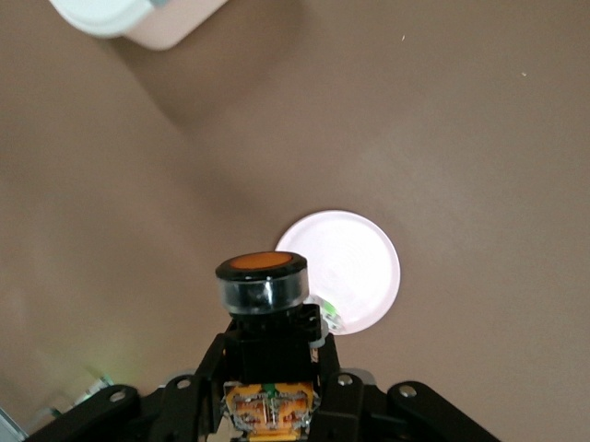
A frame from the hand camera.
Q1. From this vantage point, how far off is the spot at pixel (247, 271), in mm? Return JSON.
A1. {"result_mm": 129}

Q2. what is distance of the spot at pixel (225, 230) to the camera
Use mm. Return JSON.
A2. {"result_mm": 540}

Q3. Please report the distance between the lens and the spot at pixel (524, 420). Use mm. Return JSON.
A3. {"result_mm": 533}

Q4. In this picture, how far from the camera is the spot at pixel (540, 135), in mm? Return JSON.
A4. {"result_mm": 480}

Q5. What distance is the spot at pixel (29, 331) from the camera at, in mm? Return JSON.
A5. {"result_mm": 597}

